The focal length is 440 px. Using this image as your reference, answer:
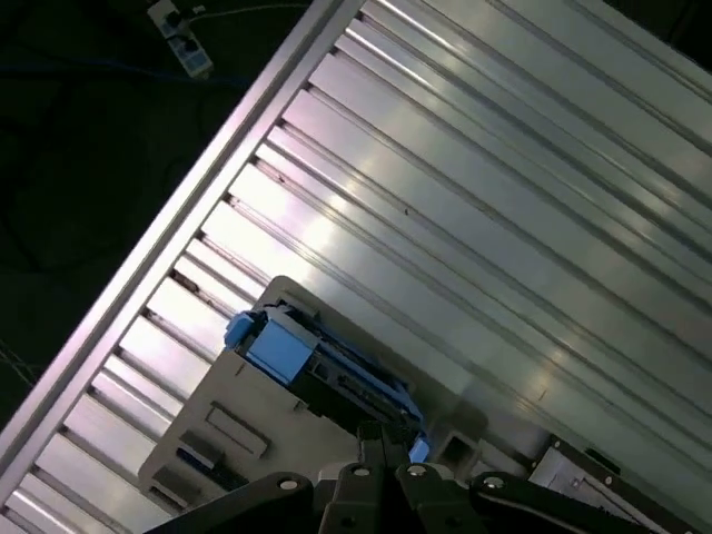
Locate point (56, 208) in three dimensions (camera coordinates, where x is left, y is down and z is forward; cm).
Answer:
(81.7, -17.4, 120.1)

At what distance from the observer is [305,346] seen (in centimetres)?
21.6

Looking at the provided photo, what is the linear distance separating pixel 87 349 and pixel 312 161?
252 mm

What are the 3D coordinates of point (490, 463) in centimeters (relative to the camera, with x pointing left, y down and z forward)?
(-11.6, 16.2, 37.1)

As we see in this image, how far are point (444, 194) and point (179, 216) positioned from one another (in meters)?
0.23

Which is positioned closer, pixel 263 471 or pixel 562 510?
pixel 562 510

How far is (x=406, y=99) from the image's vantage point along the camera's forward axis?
1.270 feet

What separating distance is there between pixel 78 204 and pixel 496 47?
1.20 meters

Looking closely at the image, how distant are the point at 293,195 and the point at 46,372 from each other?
0.26 meters

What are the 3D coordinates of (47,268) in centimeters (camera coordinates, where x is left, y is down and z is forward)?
(83.9, -0.9, 119.8)

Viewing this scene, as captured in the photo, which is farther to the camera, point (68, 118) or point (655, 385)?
point (68, 118)

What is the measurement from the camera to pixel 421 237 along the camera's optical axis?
1.250ft

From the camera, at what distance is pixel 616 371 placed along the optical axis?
377mm

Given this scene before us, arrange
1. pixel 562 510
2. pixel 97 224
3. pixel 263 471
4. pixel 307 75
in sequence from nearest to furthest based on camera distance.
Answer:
pixel 562 510
pixel 263 471
pixel 307 75
pixel 97 224

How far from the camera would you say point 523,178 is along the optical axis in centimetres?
38.6

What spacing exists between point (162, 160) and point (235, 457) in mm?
1057

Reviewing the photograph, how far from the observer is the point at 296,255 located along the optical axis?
0.38 m

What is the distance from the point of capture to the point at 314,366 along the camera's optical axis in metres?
0.22

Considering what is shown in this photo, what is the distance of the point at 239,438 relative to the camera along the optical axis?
353 millimetres

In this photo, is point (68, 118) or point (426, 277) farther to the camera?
point (68, 118)

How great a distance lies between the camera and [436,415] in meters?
0.37

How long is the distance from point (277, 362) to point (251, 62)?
121.8cm

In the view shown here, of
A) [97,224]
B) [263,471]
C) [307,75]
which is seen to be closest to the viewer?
[263,471]
